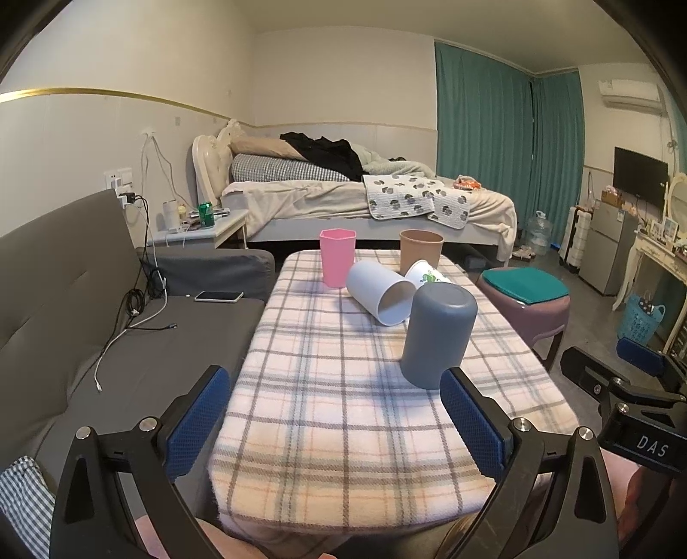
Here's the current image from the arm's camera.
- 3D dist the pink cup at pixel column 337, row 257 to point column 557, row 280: 0.708 metres
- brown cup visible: yep
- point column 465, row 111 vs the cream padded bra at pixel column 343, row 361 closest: cream padded bra not found
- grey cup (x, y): column 438, row 336
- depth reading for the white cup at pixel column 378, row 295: 0.341 metres
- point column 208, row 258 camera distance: 0.811 metres
